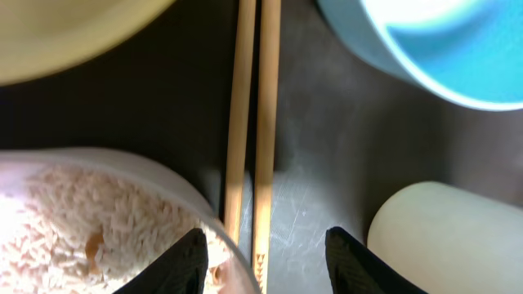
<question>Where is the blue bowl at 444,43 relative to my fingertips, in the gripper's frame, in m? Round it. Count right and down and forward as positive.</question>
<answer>0.07, -0.06, 0.04</answer>
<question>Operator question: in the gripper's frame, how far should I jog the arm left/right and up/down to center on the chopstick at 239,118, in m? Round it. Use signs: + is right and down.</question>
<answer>-0.01, -0.04</answer>
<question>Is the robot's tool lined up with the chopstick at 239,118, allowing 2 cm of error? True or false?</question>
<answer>False.</answer>
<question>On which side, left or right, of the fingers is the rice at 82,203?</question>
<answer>left</answer>
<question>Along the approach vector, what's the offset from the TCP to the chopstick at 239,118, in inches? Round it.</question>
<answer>1</answer>
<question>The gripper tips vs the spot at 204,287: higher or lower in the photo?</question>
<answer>Higher.</answer>
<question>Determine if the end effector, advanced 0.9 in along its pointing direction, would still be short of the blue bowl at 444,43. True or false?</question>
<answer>True.</answer>
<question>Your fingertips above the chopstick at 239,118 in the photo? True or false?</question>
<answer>False.</answer>
